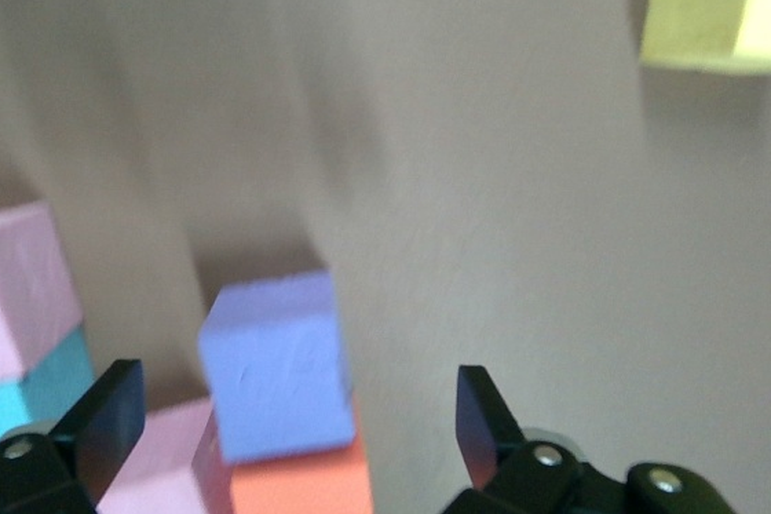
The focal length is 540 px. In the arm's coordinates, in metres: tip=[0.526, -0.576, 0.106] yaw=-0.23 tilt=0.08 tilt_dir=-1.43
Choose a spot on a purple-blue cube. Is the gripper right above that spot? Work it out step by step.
Purple-blue cube: pixel (270, 339)
Spot straight below the gripper: (306, 320)
Gap right in the picture ~ -0.015 m
Gap up in the picture ~ -0.007 m
Picture right, in the arm's axes = (cos(yaw), sin(yaw)) = (cos(-0.23), sin(-0.23)) = (0.974, -0.228)
Picture up, in the arm's axes = (-sin(yaw), cos(yaw)) = (0.228, 0.974)
Move = gap right * picture right + gap up * picture up = -0.015 * (0.974, -0.228) + (-0.007) * (0.228, 0.974) = (-0.016, -0.003) m
Goal = tip + move = (0.526, -0.576) + (-0.016, -0.003) = (0.510, -0.579) m
Length of the move = sqrt((-0.016)**2 + (-0.003)**2) = 0.016 m
Lined up (within 0.02 m)? 0.016 < 0.02, so yes
